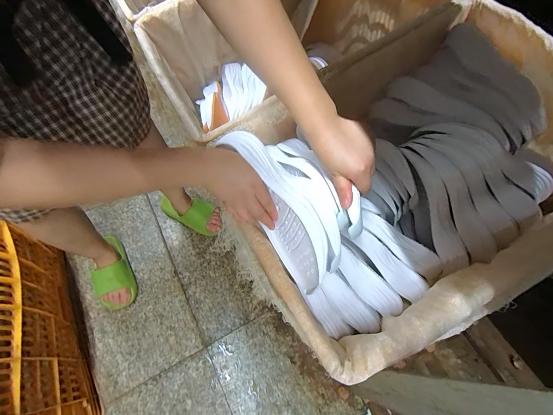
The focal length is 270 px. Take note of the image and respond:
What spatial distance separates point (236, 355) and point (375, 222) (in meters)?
0.593

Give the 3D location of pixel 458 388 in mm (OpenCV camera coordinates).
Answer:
(150, 149, 223)

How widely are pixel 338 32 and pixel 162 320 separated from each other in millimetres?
1105

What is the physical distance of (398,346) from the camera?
357 millimetres

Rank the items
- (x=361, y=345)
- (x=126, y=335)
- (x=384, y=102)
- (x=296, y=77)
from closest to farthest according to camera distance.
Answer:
(x=296, y=77) < (x=361, y=345) < (x=384, y=102) < (x=126, y=335)

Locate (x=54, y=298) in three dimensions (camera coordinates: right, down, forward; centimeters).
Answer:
(-59.4, 24.2, 72.3)

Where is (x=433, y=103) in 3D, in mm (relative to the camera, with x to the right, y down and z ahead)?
(338, -223, 584)

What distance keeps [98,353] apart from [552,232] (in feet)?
3.550

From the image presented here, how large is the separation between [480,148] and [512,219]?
0.484ft

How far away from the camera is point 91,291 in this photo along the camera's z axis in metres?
0.860

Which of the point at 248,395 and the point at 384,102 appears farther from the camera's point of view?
the point at 248,395

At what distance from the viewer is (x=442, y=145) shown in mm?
526

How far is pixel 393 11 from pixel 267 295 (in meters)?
0.826

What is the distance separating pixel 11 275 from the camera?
0.591m

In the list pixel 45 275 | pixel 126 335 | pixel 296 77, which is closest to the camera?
pixel 296 77

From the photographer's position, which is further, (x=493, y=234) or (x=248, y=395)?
(x=248, y=395)

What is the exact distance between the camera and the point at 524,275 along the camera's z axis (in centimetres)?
42.9

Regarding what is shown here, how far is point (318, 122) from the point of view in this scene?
34.3 centimetres

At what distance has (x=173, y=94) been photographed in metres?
0.593

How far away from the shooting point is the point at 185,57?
0.829 meters

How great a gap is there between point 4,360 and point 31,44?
1.815ft

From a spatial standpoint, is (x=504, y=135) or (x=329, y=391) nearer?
(x=504, y=135)

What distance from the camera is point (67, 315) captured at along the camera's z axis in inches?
29.95
